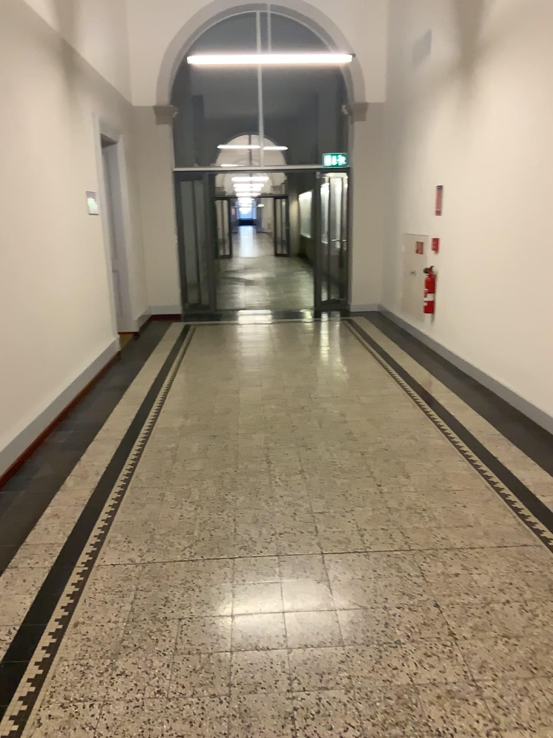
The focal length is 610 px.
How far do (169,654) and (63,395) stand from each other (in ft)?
10.2

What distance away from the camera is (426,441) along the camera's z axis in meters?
4.10

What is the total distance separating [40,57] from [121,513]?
343 centimetres

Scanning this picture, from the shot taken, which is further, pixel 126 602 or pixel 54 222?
pixel 54 222

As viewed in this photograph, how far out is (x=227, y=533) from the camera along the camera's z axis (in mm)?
2963

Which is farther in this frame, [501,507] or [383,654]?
[501,507]

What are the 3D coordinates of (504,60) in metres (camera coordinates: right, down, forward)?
(1.72, -2.26, 4.62)

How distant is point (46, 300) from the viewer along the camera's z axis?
4.55 metres

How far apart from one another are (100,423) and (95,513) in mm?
1415

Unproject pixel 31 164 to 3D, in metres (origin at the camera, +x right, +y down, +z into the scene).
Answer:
(-1.71, -1.38, 4.30)

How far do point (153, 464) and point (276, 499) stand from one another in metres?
0.92

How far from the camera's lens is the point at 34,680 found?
2039 millimetres

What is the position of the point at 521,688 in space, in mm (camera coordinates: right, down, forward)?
(789, 1051, 1969)

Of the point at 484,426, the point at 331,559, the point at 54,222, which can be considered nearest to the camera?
the point at 331,559

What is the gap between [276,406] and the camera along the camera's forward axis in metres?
4.83

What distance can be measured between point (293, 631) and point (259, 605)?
20cm

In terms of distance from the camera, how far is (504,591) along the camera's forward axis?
246cm

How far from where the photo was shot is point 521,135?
175 inches

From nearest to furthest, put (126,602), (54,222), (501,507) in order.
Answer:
1. (126,602)
2. (501,507)
3. (54,222)

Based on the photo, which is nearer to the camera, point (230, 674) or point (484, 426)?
point (230, 674)

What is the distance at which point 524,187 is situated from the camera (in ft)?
14.6

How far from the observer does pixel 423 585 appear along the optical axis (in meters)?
2.52

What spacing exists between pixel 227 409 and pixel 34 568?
2.26 metres
